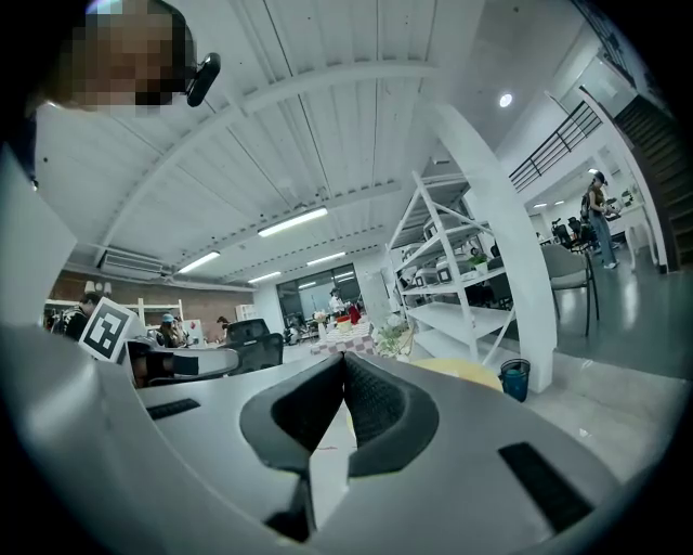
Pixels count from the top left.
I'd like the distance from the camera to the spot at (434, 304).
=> 273.0 cm
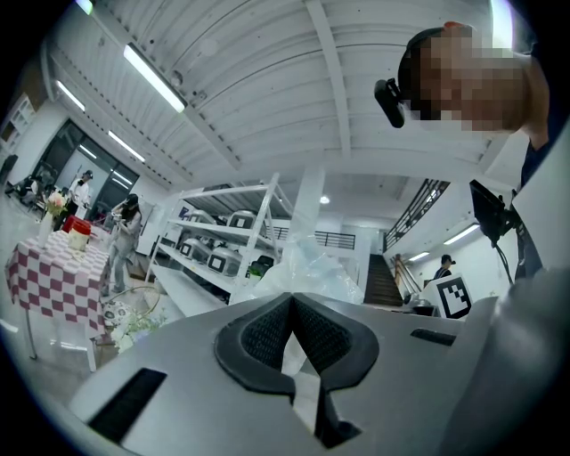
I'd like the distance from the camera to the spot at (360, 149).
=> 156.5 cm
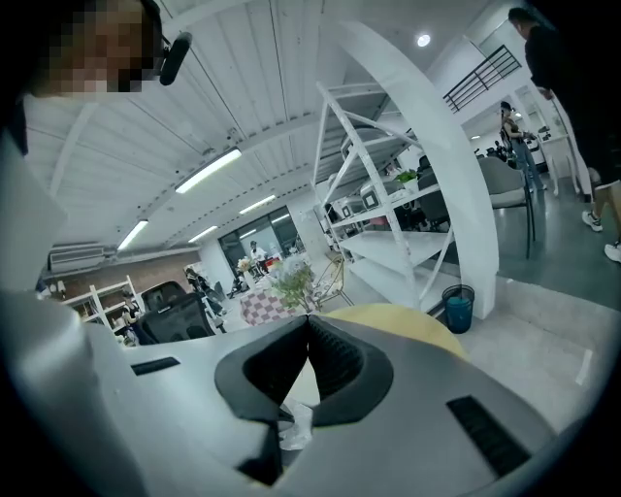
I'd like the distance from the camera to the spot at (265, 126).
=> 192.3 cm
